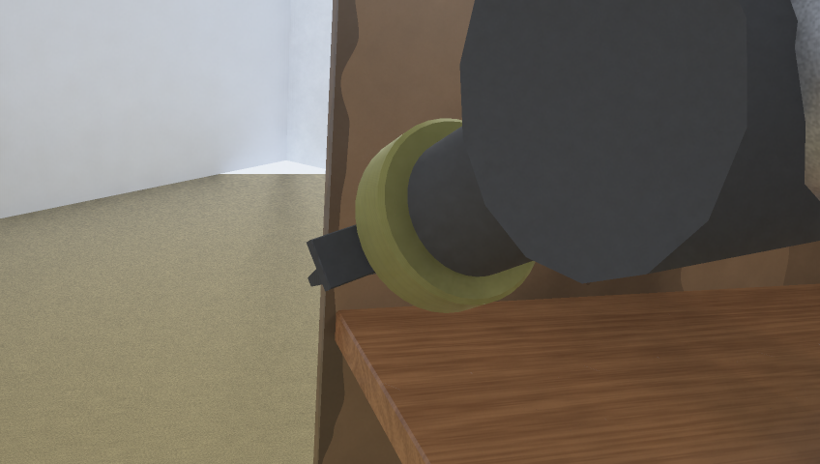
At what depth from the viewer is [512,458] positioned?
517 mm

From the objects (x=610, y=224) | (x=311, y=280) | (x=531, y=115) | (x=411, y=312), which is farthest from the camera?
(x=411, y=312)

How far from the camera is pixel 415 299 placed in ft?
1.163

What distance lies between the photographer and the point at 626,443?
1.786 feet

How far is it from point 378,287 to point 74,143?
3375 mm

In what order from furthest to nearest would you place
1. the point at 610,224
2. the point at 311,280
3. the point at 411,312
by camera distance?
the point at 411,312 → the point at 311,280 → the point at 610,224

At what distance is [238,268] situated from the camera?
3142 mm

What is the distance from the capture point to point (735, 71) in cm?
17.7

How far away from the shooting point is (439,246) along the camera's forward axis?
0.333m

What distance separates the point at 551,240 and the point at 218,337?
2417 mm

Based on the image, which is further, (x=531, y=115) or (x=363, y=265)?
(x=363, y=265)

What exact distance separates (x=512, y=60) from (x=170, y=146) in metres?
4.174

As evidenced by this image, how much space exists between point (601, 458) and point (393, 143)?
0.277m

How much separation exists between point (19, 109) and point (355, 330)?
10.701 feet

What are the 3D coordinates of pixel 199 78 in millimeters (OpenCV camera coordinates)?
(-1069, -779, 4270)

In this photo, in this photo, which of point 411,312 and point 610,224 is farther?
point 411,312

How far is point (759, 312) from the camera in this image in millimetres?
792

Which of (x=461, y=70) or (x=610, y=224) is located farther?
(x=461, y=70)

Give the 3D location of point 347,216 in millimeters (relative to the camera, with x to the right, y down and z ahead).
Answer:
(-52, -13, 702)

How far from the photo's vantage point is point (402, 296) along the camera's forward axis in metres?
0.357

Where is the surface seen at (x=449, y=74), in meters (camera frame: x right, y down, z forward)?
(0.032, -0.129, 0.692)

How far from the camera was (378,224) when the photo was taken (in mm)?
341

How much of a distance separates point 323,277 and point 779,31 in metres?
0.214
